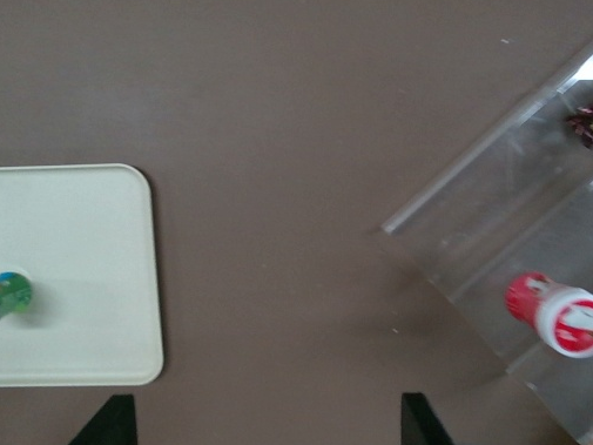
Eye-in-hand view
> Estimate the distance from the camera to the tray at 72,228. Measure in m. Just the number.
0.535
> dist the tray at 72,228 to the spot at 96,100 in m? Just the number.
0.152
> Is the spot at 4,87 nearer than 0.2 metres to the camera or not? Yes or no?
no
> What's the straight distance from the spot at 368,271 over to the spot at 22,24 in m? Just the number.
0.481
